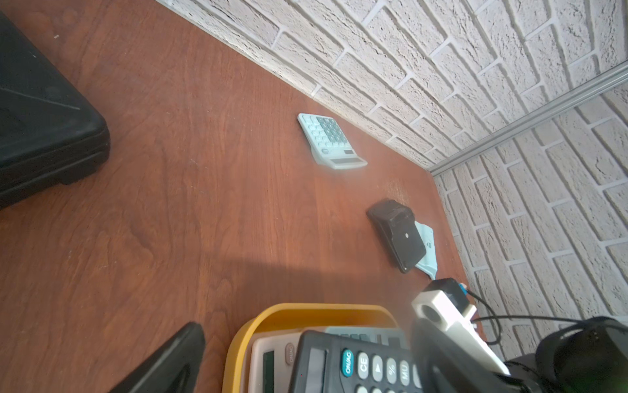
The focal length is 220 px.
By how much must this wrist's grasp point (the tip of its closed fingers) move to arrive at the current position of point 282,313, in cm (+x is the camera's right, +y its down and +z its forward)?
(-2.7, 5.6, 13.2)

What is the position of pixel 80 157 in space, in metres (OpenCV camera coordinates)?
(-0.198, -0.037, 0.190)

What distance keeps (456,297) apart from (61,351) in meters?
0.372

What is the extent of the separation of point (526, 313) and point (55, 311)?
0.920 metres

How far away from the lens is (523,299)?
606mm

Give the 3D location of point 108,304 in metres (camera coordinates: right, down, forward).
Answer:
(-0.181, 0.086, 0.198)

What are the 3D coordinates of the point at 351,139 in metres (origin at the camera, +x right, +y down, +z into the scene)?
(0.112, -0.155, 0.577)

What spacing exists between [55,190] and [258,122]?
27.0cm

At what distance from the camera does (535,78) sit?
1.854 feet

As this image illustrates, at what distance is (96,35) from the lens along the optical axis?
28.0cm

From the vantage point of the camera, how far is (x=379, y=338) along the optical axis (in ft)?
0.940

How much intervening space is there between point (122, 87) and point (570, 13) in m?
0.807

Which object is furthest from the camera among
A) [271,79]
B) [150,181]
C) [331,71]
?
[331,71]

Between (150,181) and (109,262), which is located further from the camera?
(150,181)

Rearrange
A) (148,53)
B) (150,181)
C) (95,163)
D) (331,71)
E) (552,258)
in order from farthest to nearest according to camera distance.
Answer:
(552,258), (331,71), (148,53), (150,181), (95,163)

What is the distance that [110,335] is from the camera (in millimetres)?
191

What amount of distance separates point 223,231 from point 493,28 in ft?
2.125

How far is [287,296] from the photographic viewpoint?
0.305 m

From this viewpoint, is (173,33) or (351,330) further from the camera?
(173,33)

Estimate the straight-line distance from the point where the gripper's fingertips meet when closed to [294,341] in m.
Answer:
0.149

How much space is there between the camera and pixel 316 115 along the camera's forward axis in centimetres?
49.6

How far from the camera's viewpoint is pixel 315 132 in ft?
1.496

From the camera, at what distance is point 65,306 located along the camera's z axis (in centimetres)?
18.2

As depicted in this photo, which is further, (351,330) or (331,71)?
(331,71)

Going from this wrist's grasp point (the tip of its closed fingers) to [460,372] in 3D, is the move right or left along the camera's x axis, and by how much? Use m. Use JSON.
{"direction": "right", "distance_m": 0.043}

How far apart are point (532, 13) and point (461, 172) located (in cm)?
45.2

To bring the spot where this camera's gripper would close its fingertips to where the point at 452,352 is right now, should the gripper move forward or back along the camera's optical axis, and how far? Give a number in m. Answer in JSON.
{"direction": "back", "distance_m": 0.026}
